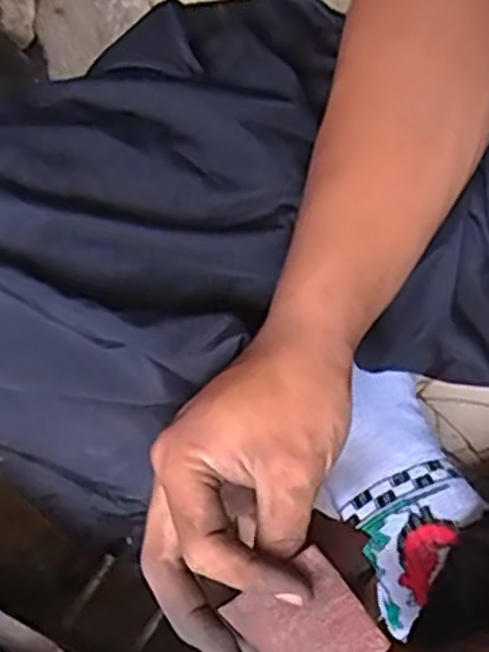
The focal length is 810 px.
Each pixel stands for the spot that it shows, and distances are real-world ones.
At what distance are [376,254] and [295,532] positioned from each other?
0.440ft

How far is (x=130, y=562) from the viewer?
0.464 metres

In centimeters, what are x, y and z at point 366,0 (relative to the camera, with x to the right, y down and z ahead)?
(6.2, -16.0, 42.3)

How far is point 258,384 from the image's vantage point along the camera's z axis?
0.344 m

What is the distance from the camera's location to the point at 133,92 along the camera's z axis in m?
0.427

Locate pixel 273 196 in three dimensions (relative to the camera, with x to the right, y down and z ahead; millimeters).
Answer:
(15, -65, 425)

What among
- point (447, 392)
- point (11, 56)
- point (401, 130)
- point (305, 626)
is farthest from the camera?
point (11, 56)

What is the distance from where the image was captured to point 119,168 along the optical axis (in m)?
0.403

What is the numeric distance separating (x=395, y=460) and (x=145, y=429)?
0.153m

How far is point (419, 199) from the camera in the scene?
1.306 feet

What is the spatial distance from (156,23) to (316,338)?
235mm

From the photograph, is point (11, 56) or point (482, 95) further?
point (11, 56)

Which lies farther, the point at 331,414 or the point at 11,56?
the point at 11,56

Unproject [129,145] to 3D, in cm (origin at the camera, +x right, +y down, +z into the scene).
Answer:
(-5.5, -8.5, 40.7)

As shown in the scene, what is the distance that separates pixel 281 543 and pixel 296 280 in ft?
0.389

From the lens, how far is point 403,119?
0.395 m

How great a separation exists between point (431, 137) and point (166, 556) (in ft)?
0.766

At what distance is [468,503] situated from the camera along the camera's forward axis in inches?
17.87

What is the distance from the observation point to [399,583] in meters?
0.441

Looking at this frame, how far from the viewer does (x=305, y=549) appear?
13.00 inches

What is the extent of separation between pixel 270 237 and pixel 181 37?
11.8cm

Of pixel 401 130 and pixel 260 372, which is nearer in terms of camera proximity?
pixel 260 372

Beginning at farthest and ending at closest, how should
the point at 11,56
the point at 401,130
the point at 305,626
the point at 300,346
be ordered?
the point at 11,56, the point at 401,130, the point at 300,346, the point at 305,626
